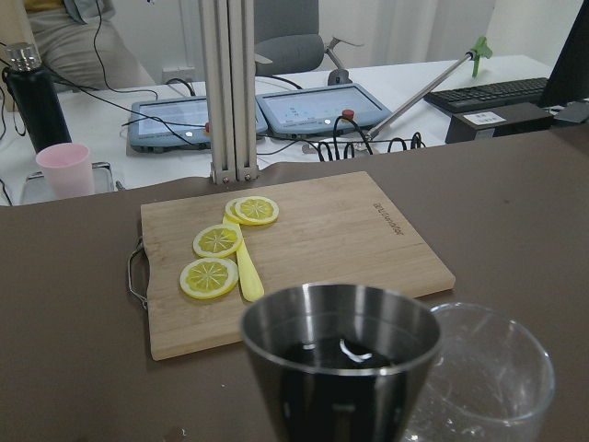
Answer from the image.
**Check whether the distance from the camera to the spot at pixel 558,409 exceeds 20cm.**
yes

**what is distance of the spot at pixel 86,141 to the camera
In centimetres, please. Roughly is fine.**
around 102cm

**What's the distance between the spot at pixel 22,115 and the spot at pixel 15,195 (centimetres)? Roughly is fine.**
around 17cm

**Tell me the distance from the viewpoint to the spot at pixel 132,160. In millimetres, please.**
around 948mm

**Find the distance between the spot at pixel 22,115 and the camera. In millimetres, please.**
around 810mm

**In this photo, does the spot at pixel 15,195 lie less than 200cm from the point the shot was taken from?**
yes

